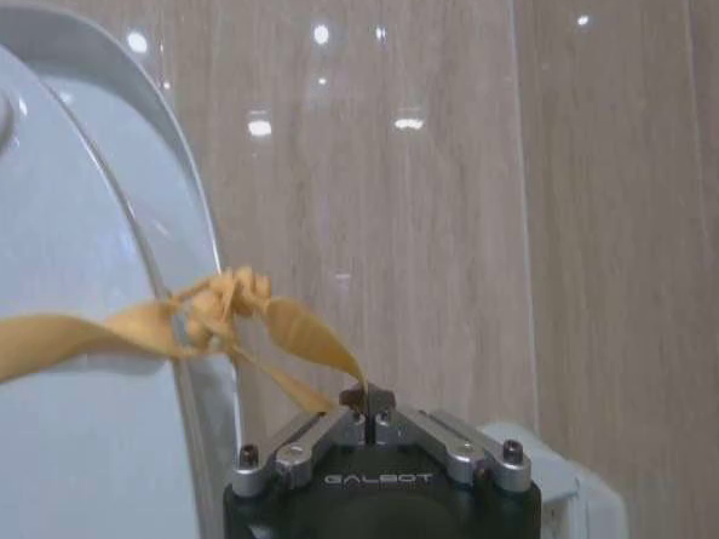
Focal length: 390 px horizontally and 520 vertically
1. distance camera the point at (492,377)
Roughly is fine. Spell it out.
Fifty-four centimetres
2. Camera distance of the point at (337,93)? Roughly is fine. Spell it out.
Fifty-six centimetres
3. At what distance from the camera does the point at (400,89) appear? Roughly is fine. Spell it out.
Fifty-seven centimetres
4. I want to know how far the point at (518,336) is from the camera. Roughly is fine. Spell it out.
Fifty-five centimetres
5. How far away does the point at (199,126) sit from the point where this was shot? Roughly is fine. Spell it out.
Fifty-four centimetres
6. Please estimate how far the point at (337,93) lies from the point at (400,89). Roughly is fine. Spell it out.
Nine centimetres
